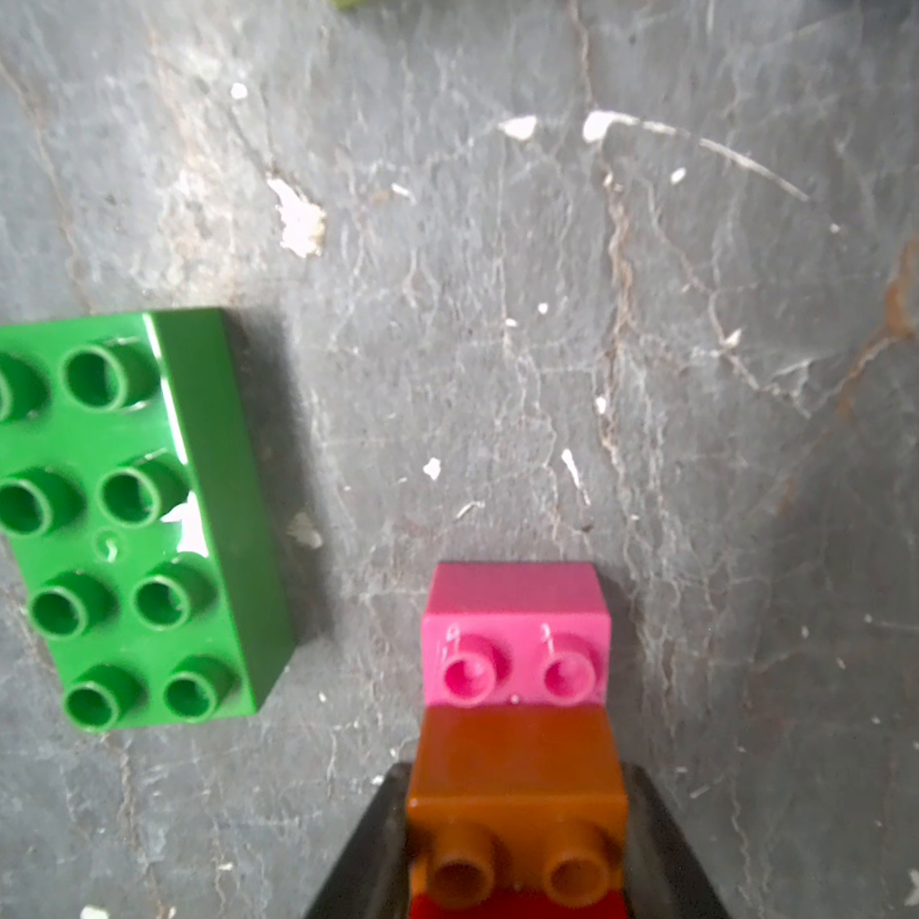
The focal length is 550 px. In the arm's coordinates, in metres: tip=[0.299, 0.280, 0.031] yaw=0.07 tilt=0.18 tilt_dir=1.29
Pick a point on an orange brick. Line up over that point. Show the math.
Orange brick: at (516, 773)
Where the gripper would land: (529, 790)
Error right in the picture ≈ -0.002 m
Error up in the picture ≈ 0.012 m
Picture right, in the arm's axes = (cos(yaw), sin(yaw)) = (cos(0.07), sin(0.07)) = (0.998, 0.070)
Picture up, in the arm's axes = (-sin(yaw), cos(yaw)) = (-0.070, 0.998)
Move = error right × picture right + error up × picture up = -0.002 × (0.998, 0.070) + 0.012 × (-0.070, 0.998) = (-0.003, 0.012) m
Goal = tip + move = (0.299, 0.280) + (-0.003, 0.012) = (0.296, 0.292) m
Distance to move = √((-0.003)² + 0.012²) = 0.012 m
Lined up before moving (within 0.02 m)? 0.012 < 0.02, so yes
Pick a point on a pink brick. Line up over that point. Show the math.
Pink brick: at (516, 633)
Where the gripper would land: (529, 790)
Error right in the picture ≈ -0.002 m
Error up in the picture ≈ 0.025 m
Picture right, in the arm's axes = (cos(yaw), sin(yaw)) = (cos(0.07), sin(0.07)) = (0.998, 0.070)
Picture up, in the arm's axes = (-sin(yaw), cos(yaw)) = (-0.070, 0.998)
Move = error right × picture right + error up × picture up = -0.002 × (0.998, 0.070) + 0.025 × (-0.070, 0.998) = (-0.004, 0.025) m
Goal = tip + move = (0.299, 0.280) + (-0.004, 0.025) = (0.295, 0.305) m
Distance to move = √((-0.004)² + 0.025²) = 0.025 m
Lined up before moving (within 0.02 m)? 0.025 ≥ 0.02, so no
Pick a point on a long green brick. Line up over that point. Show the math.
Long green brick: at (118, 518)
Where the gripper would land: (529, 790)
Error right in the picture ≈ -0.060 m
Error up in the picture ≈ 0.046 m
Picture right, in the arm's axes = (cos(yaw), sin(yaw)) = (cos(0.07), sin(0.07)) = (0.998, 0.070)
Picture up, in the arm's axes = (-sin(yaw), cos(yaw)) = (-0.070, 0.998)
Move = error right × picture right + error up × picture up = -0.060 × (0.998, 0.070) + 0.046 × (-0.070, 0.998) = (-0.063, 0.042) m
Goal = tip + move = (0.299, 0.280) + (-0.063, 0.042) = (0.236, 0.322) m
Distance to move = √((-0.063)² + 0.042²) = 0.076 m
Lined up before moving (within 0.02 m)? 0.076 ≥ 0.02, so no
